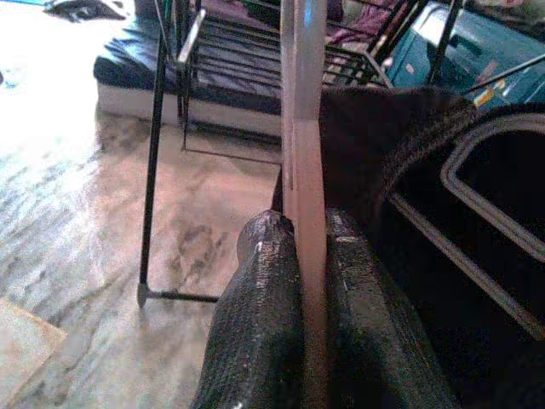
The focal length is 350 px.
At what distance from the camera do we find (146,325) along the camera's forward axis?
79.0 centimetres

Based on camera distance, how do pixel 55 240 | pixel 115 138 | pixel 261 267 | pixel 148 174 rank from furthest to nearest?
pixel 115 138 > pixel 55 240 > pixel 148 174 > pixel 261 267

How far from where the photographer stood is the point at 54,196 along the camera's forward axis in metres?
0.987

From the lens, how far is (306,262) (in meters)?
0.069

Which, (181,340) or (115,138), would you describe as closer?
(181,340)

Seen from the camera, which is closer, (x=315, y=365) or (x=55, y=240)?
(x=315, y=365)

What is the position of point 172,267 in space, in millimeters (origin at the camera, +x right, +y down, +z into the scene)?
(-267, 177, 915)

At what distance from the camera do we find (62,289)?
804 mm

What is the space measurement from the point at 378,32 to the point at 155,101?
639 millimetres

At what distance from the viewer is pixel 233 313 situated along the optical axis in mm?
60

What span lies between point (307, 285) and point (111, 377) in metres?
0.794

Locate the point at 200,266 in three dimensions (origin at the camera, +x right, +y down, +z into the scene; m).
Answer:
(-0.197, 0.179, 0.938)

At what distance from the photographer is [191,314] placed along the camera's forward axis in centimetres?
83.3

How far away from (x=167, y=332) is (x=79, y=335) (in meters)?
0.182

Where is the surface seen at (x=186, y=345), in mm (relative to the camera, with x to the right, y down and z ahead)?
(-197, 329, 780)

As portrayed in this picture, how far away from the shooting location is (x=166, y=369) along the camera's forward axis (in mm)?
735

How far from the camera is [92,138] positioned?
1.204 m

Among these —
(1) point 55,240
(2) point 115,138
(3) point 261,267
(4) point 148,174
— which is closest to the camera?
(3) point 261,267

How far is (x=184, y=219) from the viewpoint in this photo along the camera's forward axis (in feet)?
3.428

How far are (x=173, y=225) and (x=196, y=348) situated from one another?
37.3 centimetres

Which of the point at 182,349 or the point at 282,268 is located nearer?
the point at 282,268

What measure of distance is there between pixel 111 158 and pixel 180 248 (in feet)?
1.425

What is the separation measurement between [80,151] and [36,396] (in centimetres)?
75.0
